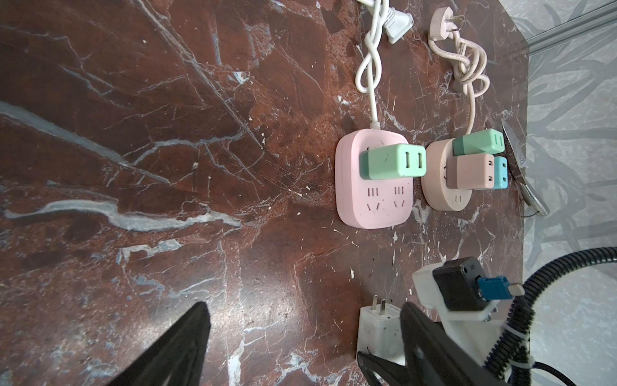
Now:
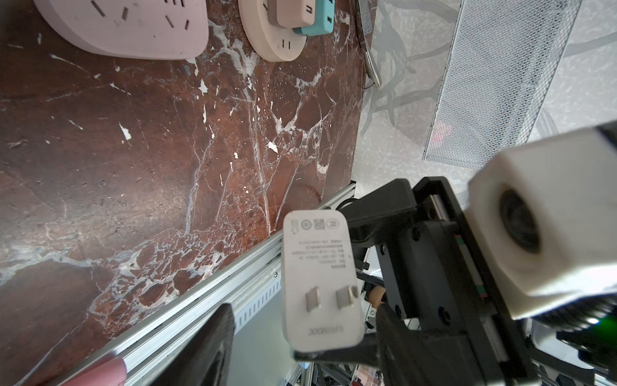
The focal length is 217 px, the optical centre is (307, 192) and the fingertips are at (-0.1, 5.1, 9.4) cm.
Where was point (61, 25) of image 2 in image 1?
[351, 218]
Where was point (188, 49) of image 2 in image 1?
[401, 218]
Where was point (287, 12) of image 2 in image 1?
[469, 181]
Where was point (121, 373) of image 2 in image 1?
out of view
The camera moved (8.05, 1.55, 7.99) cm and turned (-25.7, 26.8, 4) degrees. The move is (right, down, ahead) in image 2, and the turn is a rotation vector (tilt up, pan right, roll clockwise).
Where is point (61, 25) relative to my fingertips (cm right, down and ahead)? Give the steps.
Match in image 1: (351, 218)
Lens distortion: small
Corrected for the turn = (351, 218) rotated by (25.7, -26.8, -4) degrees = (243, 116)
Shift in x = 243 - 61 = 182 px
Pixels from centre = 243 - 307 = -64 px
Depth = (focal length * move right - pixels from centre * move ahead) / shift = (217 * 8.05 - (-64) * 7.99) / 182 = (1746.85 - (-511.36)) / 182 = 2258.21 / 182 = 12.4 cm
Right of the camera: about -14.1 cm
Down from the camera: about -9.0 cm
Offset = (right, down, depth) - fingertips = (-14.1, -9.0, 12.4) - (-0.1, 5.1, 9.4) = (-14.0, -14.1, 3.0) cm
If I closed now, would that point be between the fingertips? no
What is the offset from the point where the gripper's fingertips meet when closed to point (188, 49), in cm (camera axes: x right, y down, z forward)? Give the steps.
Match in image 1: (401, 218)
Lens distortion: small
Corrected for the turn = (401, 218) rotated by (25.7, -26.8, -4) degrees = (293, 115)
Shift in x = 293 - 188 = 105 px
Pixels from centre = 293 - 307 = -14 px
Depth = (focal length * move right - pixels from centre * move ahead) / shift = (217 * 8.05 - (-14) * 7.99) / 105 = (1746.85 - (-111.86)) / 105 = 1858.71 / 105 = 17.7 cm
Right of the camera: about -9.7 cm
Down from the camera: about -10.9 cm
Offset = (right, down, depth) - fingertips = (-9.7, -10.9, 17.7) - (-0.1, 5.1, 9.4) = (-9.6, -16.0, 8.3) cm
If I closed now, would that point be between the fingertips? no
